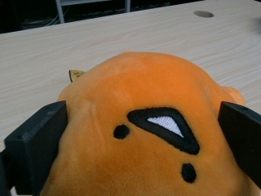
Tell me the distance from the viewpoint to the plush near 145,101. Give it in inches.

Roughly 3.2 inches.

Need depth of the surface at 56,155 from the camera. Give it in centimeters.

Roughly 7.8 centimeters.

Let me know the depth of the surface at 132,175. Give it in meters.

Roughly 0.069 meters.

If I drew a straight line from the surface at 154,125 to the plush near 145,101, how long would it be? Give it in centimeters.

Roughly 1.1 centimeters.

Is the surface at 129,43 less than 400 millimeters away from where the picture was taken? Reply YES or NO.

YES.

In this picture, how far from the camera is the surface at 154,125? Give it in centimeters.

Roughly 7.7 centimeters.

